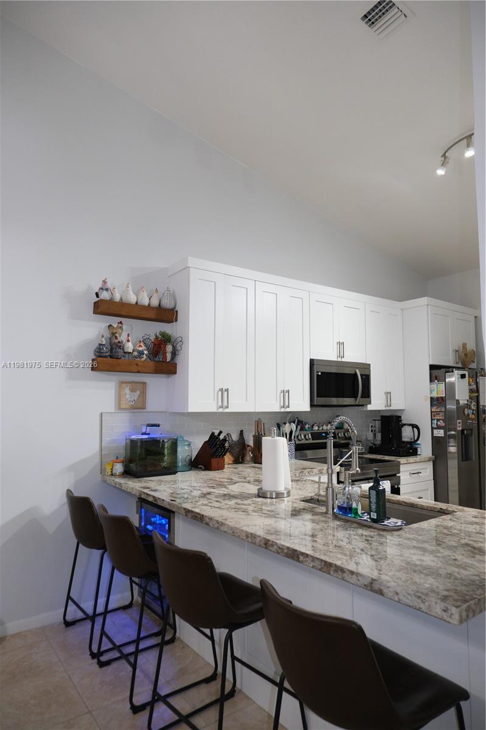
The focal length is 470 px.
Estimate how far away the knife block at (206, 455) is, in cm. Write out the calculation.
Edge pixels: (192, 460), (225, 460)
Real size ~ 24.7 cm
Size in the image = 225 - 192 = 33 px
Depth = focal length * real size / size in the image = 470 * 24.7 / 33 = 351.8 cm
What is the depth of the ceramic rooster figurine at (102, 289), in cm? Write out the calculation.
Edge pixels: (104, 277), (104, 299)
Real size ~ 15.3 cm
Size in the image = 299 - 277 = 22 px
Depth = focal length * real size / size in the image = 470 * 15.3 / 22 = 326.9 cm
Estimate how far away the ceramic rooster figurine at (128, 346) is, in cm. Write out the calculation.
Edge pixels: (127, 332), (129, 358)
Real size ~ 19.0 cm
Size in the image = sqrt((129 - 127)**2 + (358 - 332)**2) = 26 px
Depth = focal length * real size / size in the image = 470 * 19.0 / 26 = 343.5 cm
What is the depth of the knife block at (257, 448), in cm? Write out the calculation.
Edge pixels: (257, 434), (256, 464)
Real size ~ 25.7 cm
Size in the image = sqrt((257 - 256)**2 + (464 - 434)**2) = 30 px
Depth = focal length * real size / size in the image = 470 * 25.7 / 30 = 402.6 cm
